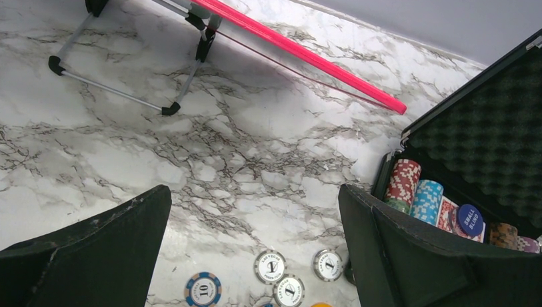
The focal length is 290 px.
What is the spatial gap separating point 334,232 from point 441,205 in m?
0.179

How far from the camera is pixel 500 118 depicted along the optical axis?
1.185 ft

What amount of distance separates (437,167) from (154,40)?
45.7 centimetres

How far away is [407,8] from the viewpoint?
1.763ft

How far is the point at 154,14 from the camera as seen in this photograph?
1.381 ft

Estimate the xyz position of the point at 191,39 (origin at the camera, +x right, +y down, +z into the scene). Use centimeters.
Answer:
(-11.9, -16.8, 42.6)

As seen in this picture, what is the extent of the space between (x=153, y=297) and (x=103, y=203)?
11.6cm

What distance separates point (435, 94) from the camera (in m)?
0.557

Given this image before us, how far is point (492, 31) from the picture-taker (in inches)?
22.39

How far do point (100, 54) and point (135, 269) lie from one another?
0.364m

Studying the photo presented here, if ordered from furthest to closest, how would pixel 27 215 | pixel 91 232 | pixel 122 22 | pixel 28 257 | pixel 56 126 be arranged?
pixel 122 22, pixel 56 126, pixel 27 215, pixel 91 232, pixel 28 257

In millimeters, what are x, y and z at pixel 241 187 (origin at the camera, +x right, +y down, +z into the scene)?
(-39, 45, 375)

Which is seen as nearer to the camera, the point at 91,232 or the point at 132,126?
the point at 91,232

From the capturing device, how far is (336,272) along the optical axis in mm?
370

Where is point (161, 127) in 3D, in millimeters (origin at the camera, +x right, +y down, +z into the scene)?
(-141, -34, 369)

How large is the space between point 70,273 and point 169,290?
27.4 cm

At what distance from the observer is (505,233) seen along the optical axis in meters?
0.432

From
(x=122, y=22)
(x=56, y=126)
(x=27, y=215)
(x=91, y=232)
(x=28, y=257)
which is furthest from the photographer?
(x=122, y=22)

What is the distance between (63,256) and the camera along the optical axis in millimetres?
69

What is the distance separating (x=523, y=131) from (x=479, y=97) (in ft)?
0.245

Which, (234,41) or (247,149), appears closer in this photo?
(247,149)

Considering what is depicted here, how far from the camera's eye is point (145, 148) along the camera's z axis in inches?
13.93

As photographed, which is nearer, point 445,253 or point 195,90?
point 445,253
